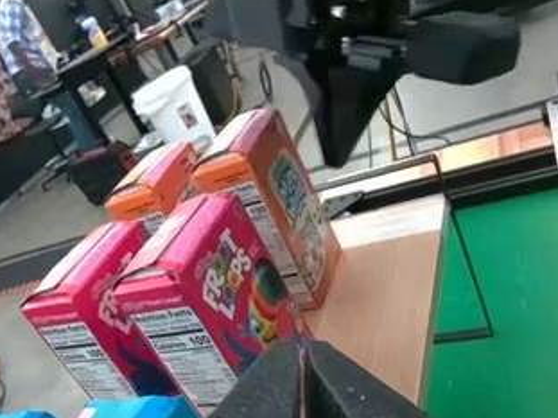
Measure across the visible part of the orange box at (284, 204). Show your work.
Actual size ≈ 12.6 cm
Edges: (221, 132), (336, 263)
Size in pixels = √((336 - 221)² + (263 - 132)²) = 174 px
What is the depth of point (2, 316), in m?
3.49
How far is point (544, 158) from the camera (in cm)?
68.1
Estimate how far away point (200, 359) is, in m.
0.27
